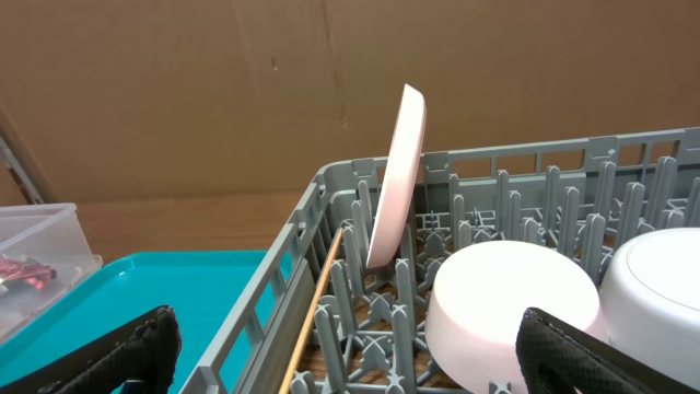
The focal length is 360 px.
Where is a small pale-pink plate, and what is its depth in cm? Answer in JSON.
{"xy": [407, 141], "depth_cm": 27.3}
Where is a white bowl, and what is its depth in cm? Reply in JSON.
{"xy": [650, 289], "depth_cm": 20.0}
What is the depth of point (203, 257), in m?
0.484
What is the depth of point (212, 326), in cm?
37.5
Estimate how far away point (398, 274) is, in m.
0.281
